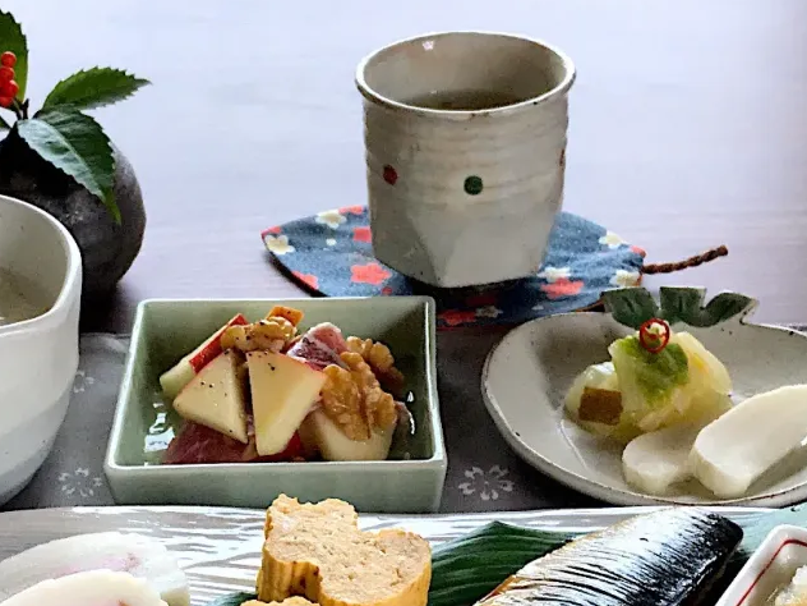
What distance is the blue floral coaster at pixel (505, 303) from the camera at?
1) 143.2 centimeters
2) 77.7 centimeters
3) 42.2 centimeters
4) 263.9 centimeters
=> 2) 77.7 centimeters
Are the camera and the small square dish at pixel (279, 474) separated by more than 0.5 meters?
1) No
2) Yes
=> 2) Yes
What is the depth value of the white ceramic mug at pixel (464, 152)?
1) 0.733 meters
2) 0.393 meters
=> 1) 0.733 meters
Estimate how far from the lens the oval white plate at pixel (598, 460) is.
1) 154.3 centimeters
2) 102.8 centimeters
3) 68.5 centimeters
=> 3) 68.5 centimeters
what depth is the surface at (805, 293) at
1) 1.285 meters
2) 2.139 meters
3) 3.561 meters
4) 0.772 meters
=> 4) 0.772 meters
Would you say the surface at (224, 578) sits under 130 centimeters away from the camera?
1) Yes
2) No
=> 1) Yes
